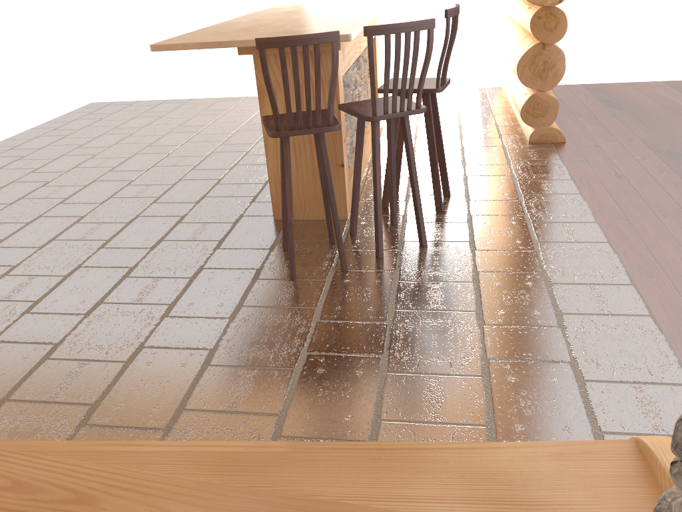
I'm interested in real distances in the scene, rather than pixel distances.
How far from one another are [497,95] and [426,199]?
363 centimetres

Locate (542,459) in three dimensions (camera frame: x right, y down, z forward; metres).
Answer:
(0.62, 0.63, 1.83)

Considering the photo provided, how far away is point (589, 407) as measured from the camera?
230 cm

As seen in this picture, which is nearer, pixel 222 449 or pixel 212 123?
pixel 222 449

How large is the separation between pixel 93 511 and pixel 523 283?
2.39 m

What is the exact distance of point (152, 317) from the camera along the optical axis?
313 centimetres

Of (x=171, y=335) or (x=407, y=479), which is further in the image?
(x=171, y=335)

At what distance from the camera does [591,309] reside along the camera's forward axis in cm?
292

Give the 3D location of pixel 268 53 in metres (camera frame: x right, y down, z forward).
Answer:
(-0.44, -1.22, 3.57)

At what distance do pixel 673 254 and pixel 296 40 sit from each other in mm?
2408

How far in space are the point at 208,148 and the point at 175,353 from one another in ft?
11.9

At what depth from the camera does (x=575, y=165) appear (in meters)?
4.84

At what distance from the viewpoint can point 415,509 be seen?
66.8 inches

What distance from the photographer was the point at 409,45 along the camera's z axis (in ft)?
10.0

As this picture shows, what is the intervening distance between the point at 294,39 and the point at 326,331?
4.61 ft

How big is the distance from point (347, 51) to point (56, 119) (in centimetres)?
540

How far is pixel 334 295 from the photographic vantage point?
10.5 ft

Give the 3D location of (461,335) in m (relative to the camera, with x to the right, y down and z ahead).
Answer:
(0.57, 0.38, 2.79)

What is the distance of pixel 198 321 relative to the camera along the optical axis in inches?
121

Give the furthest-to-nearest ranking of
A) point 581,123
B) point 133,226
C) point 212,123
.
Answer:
point 212,123 → point 581,123 → point 133,226

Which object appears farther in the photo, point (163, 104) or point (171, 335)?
point (163, 104)

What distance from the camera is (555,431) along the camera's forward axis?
2204mm

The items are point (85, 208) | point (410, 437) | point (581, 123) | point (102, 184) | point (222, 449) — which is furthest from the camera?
point (581, 123)
